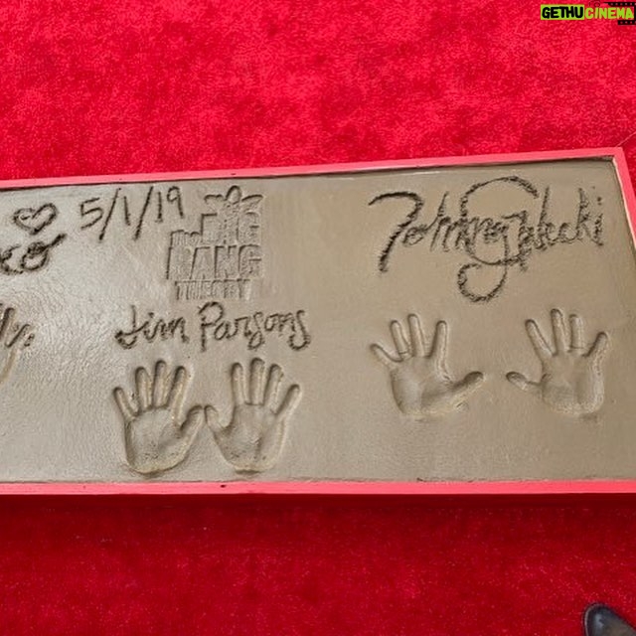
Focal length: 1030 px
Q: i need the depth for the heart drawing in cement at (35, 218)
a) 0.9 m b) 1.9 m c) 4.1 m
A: b
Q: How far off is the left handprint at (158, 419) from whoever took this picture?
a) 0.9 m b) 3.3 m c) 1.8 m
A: c
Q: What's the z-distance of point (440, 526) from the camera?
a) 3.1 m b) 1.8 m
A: b
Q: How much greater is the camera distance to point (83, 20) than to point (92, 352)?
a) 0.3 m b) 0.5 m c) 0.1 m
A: b
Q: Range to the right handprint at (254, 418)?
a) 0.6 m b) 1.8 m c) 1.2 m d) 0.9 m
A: b
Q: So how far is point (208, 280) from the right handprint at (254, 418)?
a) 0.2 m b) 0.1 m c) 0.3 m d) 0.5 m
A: c
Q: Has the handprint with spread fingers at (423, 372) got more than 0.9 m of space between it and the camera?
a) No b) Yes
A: b
